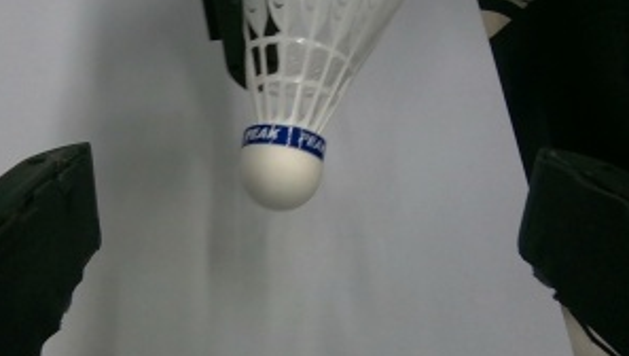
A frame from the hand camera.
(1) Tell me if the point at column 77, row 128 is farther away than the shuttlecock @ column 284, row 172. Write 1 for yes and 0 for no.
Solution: 1
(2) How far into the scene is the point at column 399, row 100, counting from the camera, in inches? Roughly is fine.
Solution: 10 in from the camera.
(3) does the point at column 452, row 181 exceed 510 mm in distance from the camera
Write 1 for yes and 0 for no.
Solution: 0
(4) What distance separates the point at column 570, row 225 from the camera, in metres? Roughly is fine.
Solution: Estimated at 0.09 m.
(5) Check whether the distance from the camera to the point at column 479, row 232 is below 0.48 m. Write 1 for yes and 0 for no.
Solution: 1
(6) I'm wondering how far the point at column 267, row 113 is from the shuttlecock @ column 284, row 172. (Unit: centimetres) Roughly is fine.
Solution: Looks like 2 cm.
